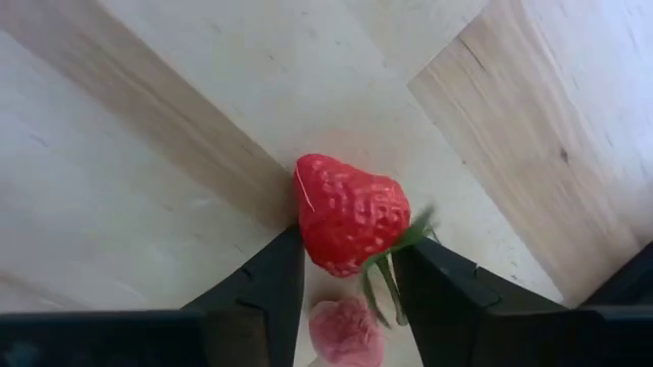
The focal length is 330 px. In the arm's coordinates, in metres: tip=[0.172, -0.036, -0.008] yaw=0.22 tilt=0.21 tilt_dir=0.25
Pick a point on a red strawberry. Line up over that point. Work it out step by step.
Red strawberry: pixel (354, 208)
Where the gripper would land: (357, 239)
Gap right in the image ≈ -0.006 m
Gap up in the image ≈ 0.019 m
Image right, in the arm's axes = (cos(yaw), sin(yaw)) = (cos(0.22), sin(0.22)) = (0.976, 0.218)
Image up, in the arm's axes = (-sin(yaw), cos(yaw)) = (-0.218, 0.976)
Move = gap right × image right + gap up × image up = -0.006 × (0.976, 0.218) + 0.019 × (-0.218, 0.976) = (-0.010, 0.017) m
Goal = tip + move = (0.172, -0.036) + (-0.010, 0.017) = (0.162, -0.019) m
Length of the move = √((-0.010)² + 0.017²) = 0.01972 m
Already lined up (within 0.02 m)? 0.01972 < 0.02, so yes
